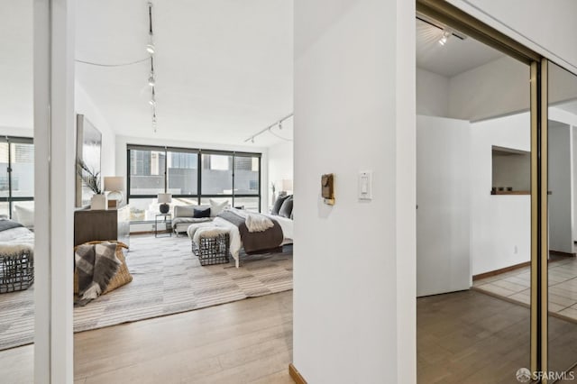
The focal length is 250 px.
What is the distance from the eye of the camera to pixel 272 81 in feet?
11.5

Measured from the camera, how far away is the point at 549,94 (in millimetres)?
1610

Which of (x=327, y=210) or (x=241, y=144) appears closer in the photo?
(x=327, y=210)

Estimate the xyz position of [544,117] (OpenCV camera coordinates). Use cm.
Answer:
(161, -47, 160)

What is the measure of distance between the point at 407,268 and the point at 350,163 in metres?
0.50

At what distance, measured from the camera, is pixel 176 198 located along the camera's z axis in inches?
291

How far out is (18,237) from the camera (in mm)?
1225

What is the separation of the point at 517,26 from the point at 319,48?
107 centimetres

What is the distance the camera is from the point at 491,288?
195 centimetres

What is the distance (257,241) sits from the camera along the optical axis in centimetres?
412

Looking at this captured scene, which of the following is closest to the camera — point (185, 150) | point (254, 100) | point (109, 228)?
point (109, 228)

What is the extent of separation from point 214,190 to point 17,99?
682cm

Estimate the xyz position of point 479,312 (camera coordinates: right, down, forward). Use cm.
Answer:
(154, 97, 205)

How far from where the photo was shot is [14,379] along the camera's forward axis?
123 cm

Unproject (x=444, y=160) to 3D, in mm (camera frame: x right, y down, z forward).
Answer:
(1455, -291, 2375)

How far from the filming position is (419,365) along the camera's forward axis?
5.55 feet

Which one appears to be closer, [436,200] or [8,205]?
[8,205]

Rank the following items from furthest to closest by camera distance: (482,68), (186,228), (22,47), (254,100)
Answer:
(186,228) → (254,100) → (482,68) → (22,47)

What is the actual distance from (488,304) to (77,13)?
4089 millimetres

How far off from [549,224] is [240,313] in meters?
2.52

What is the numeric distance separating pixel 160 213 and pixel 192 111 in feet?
11.6

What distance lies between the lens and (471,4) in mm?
1151

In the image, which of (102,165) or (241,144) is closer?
(102,165)
